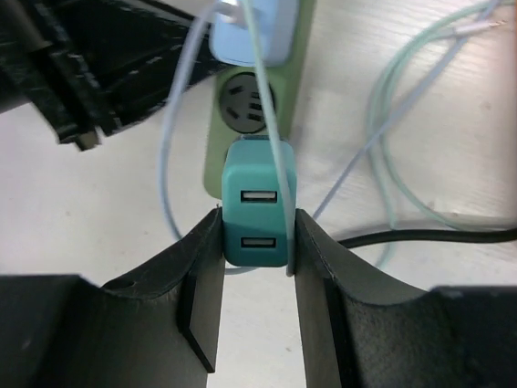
So to get the teal plug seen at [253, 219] to the socket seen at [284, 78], are we moving it closer to the camera or farther from the camera?
farther
Hey, can you tell me if the teal plug is wider than 0.01 metres? Reply YES or NO.
YES
Relative to the teal plug, is the socket up or down in the image?
up
